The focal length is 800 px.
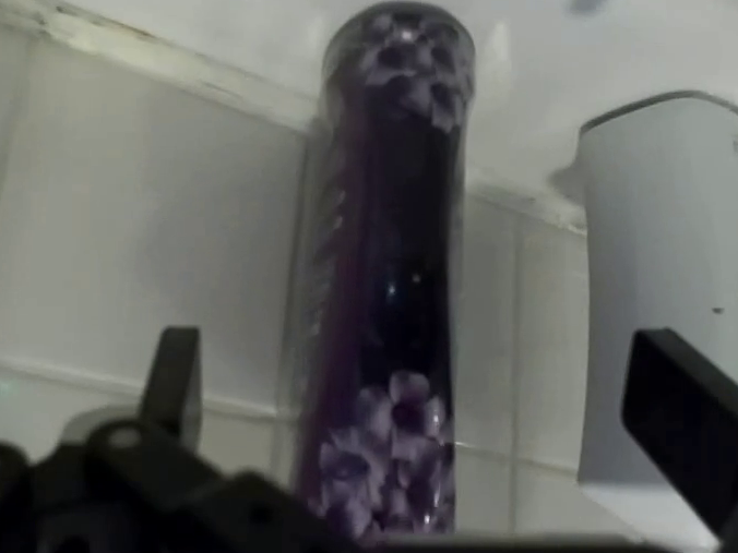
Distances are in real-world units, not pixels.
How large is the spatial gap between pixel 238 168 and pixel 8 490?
0.204 m

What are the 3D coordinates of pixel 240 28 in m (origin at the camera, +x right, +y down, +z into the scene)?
(-0.042, -0.082, 0.260)

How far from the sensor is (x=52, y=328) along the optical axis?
24.1cm

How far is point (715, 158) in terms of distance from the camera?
269 millimetres

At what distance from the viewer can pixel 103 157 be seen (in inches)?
10.28

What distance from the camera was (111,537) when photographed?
0.111 m

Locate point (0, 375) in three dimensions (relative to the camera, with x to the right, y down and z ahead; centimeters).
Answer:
(-11.1, 3.0, 23.0)

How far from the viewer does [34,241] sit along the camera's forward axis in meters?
0.243

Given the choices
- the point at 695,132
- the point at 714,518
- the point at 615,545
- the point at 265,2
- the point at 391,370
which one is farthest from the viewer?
the point at 695,132

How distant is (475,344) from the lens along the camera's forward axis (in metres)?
0.343

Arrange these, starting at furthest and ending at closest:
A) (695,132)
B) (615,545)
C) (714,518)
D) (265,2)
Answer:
(695,132) → (265,2) → (714,518) → (615,545)

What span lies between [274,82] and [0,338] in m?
0.132

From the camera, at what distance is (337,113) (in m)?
0.240

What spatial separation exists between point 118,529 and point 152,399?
0.021 m

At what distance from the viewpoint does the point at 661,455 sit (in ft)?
0.511

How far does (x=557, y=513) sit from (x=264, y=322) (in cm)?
15.6

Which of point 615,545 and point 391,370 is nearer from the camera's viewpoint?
point 615,545

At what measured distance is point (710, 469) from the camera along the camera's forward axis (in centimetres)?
14.0

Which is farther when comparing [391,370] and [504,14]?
[504,14]

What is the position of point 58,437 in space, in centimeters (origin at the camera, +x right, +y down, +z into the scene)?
(-9.5, 5.0, 23.6)

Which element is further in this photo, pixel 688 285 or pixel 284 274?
pixel 284 274

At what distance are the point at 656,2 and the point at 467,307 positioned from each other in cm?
14.5

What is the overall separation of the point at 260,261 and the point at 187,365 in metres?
0.155
